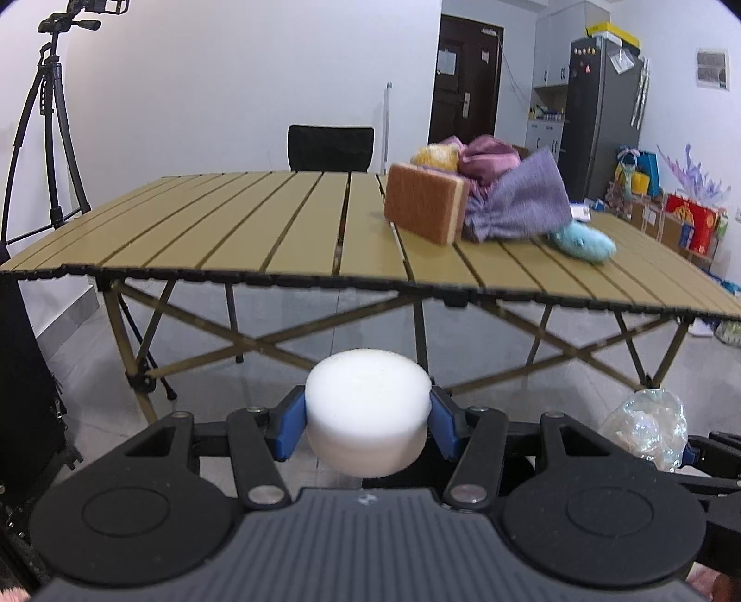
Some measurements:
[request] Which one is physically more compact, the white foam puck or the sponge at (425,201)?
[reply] The white foam puck.
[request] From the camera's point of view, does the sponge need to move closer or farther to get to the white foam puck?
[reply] Closer.
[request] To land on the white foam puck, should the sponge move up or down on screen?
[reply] Down.
